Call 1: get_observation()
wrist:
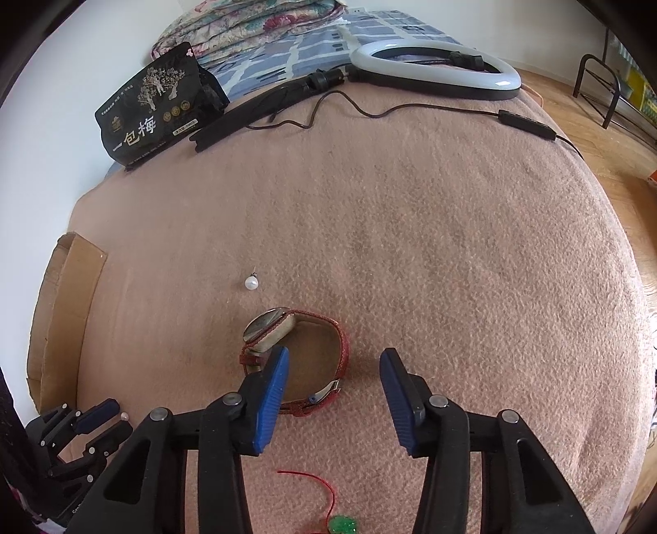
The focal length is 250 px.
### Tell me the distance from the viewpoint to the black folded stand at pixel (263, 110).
about 24.8 centimeters

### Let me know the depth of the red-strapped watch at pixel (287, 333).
about 14.4 centimeters

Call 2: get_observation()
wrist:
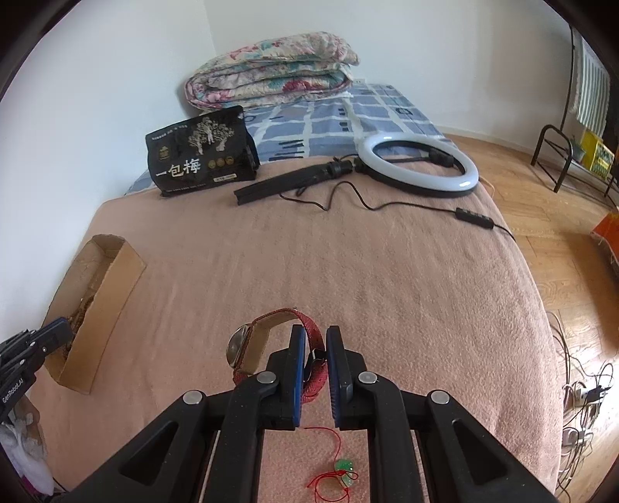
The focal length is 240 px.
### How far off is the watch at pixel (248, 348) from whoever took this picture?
about 13.7 centimeters

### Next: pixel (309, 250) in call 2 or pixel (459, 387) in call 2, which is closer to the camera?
pixel (459, 387) in call 2

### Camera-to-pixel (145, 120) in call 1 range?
about 25.9 centimeters

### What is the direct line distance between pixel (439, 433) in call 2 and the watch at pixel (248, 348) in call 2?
about 11.7 centimeters

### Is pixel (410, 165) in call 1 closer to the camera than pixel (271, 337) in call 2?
yep

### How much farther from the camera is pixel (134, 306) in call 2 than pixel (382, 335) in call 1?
15.4 centimeters

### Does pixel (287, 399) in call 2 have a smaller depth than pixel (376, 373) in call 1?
yep

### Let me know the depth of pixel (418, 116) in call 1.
about 19.8 centimeters

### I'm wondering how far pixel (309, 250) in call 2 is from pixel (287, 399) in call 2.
about 25.2 centimeters

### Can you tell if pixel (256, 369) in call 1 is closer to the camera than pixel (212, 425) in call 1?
nope

